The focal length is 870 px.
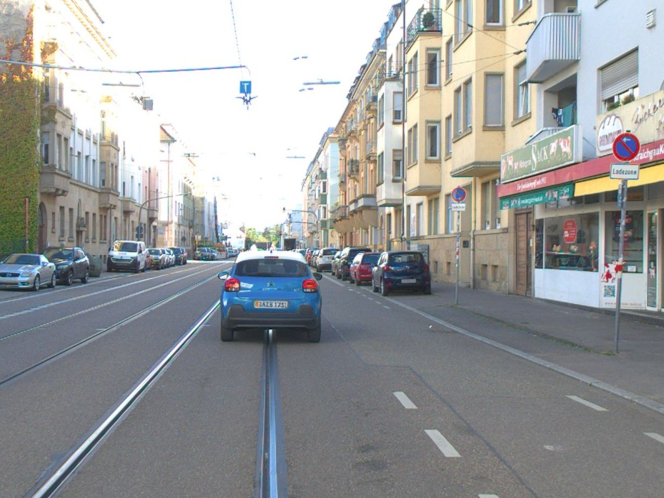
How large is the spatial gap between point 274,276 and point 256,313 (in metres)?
0.64

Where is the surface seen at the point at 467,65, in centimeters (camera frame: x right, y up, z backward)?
(463, 601, -3002)

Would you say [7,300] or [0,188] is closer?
[7,300]

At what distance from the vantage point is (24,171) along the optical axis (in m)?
44.4

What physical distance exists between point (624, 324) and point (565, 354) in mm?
5167

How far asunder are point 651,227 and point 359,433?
1425 cm

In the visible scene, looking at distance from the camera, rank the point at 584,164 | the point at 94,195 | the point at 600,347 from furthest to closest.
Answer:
the point at 94,195
the point at 584,164
the point at 600,347

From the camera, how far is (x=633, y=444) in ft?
24.2

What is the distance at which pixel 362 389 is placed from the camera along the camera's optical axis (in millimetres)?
9929

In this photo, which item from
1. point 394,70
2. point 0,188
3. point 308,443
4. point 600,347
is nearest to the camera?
point 308,443

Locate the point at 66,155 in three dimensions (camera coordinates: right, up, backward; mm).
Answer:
(-15174, 5082, -48714)

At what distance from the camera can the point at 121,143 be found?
70769 mm

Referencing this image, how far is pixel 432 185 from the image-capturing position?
39.3m

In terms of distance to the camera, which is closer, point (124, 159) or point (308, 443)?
point (308, 443)

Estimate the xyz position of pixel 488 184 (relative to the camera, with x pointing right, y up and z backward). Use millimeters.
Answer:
(5600, 2223, -31319)

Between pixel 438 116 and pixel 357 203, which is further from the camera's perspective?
pixel 357 203

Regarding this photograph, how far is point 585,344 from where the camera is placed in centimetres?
1468

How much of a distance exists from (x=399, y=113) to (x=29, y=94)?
20676 millimetres

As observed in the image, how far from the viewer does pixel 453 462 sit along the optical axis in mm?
6650

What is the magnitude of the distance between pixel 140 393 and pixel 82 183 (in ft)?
161

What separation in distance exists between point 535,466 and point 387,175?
4429 cm

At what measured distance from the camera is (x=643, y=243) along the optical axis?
20.0m

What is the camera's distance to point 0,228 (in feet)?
145
